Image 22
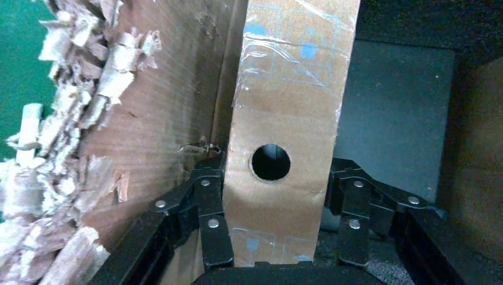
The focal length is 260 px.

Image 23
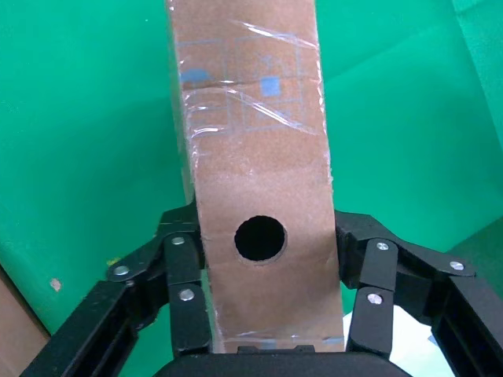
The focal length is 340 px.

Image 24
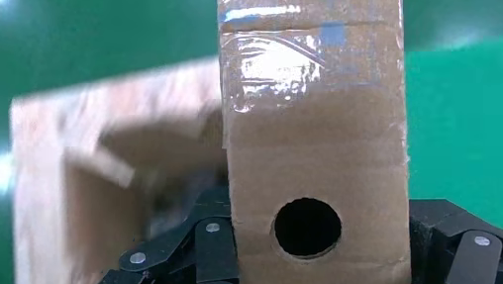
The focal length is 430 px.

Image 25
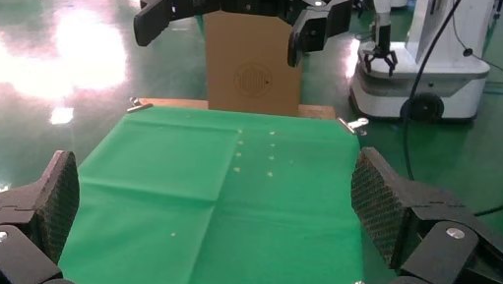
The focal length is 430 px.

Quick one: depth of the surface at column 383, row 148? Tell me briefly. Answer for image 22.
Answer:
Estimated at 319 mm.
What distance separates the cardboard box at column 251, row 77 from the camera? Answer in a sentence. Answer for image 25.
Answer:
That's 1854 mm.
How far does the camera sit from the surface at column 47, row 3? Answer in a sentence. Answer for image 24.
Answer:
The surface at column 47, row 3 sits about 670 mm away.
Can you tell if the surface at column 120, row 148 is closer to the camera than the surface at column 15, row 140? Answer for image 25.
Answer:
yes
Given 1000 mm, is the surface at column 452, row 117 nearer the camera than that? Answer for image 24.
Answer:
yes
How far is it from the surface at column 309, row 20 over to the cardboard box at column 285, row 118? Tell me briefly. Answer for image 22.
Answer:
Straight line: 48 mm.
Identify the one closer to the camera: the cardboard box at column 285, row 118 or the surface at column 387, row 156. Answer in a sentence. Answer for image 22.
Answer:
The cardboard box at column 285, row 118 sits closer.
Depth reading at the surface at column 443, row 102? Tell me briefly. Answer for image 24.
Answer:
Looks like 601 mm.
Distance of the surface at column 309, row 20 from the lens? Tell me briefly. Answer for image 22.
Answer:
Estimated at 124 mm.
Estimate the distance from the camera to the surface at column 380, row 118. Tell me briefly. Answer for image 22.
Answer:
Roughly 319 mm from the viewpoint.
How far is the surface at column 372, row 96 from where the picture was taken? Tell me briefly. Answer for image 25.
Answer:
Somewhere near 2333 mm.
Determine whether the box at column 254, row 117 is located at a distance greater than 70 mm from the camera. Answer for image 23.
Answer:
yes
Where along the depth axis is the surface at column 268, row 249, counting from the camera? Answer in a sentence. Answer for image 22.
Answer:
It's roughly 130 mm from the lens.
